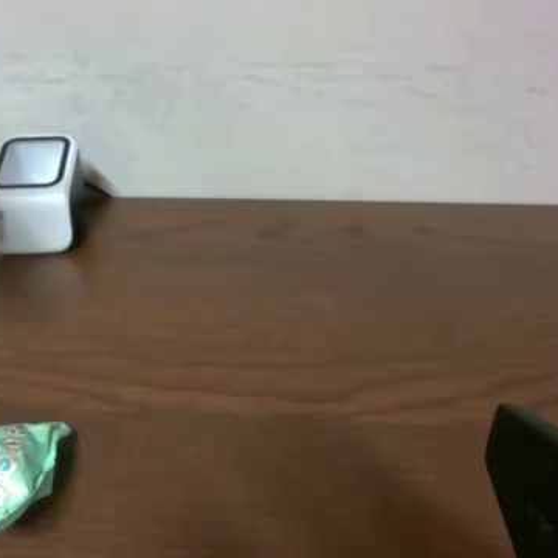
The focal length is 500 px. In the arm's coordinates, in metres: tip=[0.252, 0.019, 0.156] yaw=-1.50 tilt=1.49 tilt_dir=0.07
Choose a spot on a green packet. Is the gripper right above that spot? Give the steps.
Green packet: at (17, 447)
Going straight down, the gripper lands: below the picture
Offset right in the picture ≈ -0.107 m
Offset up in the picture ≈ 0.114 m
Picture right, in the arm's axes = (cos(yaw), sin(yaw)) = (cos(-1.50), sin(-1.50)) = (0.071, -0.997)
Picture up, in the arm's axes = (-sin(yaw), cos(yaw)) = (0.997, 0.071)
Move = offset right × picture right + offset up × picture up = -0.107 × (0.071, -0.997) + 0.114 × (0.997, 0.071) = (0.106, 0.115) m
Target = tip + move = (0.252, 0.019) + (0.106, 0.115) = (0.358, 0.134) m
Distance to move = √(0.106² + 0.115²) = 0.156 m
Lined up (within 0.02 m)? 0.156 ≥ 0.02, so no
